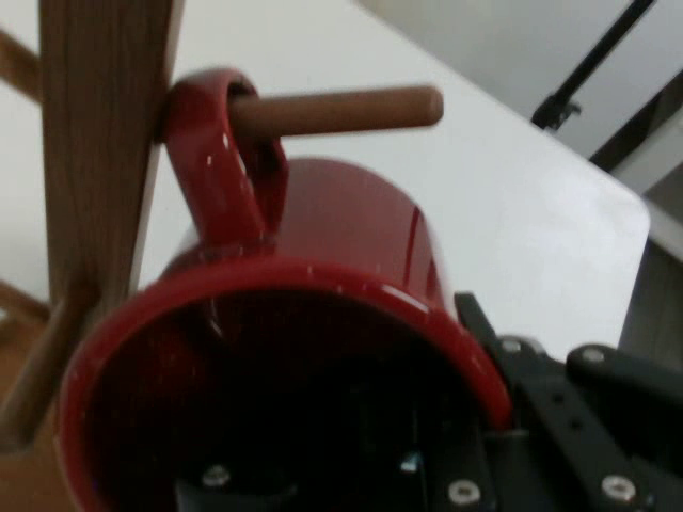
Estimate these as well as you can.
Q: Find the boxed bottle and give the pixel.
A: not found
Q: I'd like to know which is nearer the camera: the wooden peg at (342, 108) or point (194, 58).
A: wooden peg at (342, 108)
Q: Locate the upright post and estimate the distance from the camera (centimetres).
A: (101, 140), 15 centimeters
